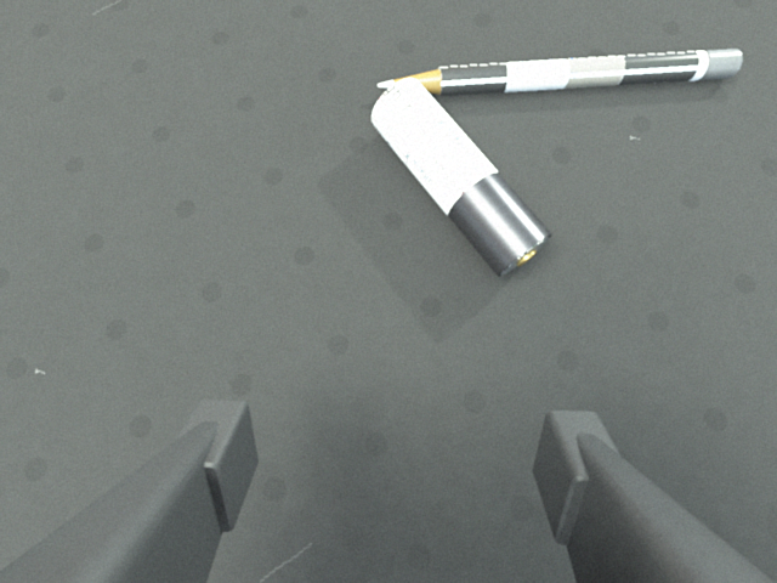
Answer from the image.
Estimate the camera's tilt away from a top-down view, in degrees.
approx. 15°
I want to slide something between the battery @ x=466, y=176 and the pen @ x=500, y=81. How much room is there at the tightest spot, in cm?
approx. 0.5 centimetres
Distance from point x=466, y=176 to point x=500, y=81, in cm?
approx. 5.0 centimetres
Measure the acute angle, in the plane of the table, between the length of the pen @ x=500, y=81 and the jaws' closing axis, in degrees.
approx. 5°
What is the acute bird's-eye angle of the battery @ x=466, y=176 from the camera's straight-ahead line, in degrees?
approx. 32°
